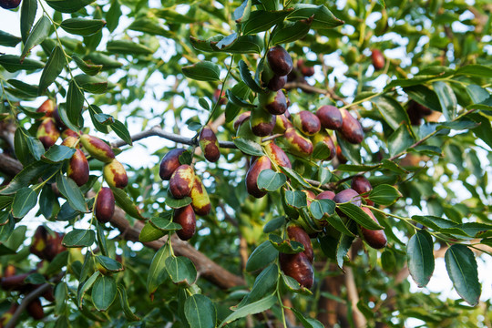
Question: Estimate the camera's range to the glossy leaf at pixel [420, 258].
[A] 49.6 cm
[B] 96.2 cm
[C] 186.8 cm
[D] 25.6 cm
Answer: [A]

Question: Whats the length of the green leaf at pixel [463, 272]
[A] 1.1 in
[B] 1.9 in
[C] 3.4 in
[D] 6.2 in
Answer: [B]

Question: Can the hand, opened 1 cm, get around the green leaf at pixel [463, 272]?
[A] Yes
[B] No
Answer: [B]

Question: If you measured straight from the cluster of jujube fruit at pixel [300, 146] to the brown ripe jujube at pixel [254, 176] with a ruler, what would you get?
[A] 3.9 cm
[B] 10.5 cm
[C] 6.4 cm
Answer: [C]

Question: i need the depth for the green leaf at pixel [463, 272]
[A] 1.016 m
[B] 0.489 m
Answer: [B]

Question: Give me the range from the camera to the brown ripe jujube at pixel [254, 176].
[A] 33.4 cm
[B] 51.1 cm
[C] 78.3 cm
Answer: [B]

